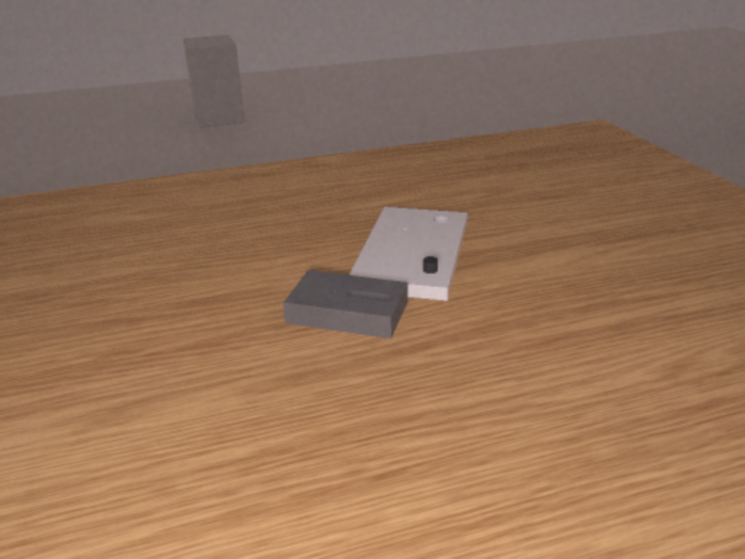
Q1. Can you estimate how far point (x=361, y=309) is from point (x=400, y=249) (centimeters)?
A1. about 12.6 cm

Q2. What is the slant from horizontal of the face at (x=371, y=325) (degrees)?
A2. about 90°

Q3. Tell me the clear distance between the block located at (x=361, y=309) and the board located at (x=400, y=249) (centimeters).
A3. about 0.6 cm

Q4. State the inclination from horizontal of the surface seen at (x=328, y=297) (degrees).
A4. about 3°

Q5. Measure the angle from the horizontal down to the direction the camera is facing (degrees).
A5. about 30°

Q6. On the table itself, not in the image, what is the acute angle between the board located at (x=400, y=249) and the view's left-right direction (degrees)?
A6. about 77°

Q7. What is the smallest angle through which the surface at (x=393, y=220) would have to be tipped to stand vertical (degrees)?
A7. about 90°

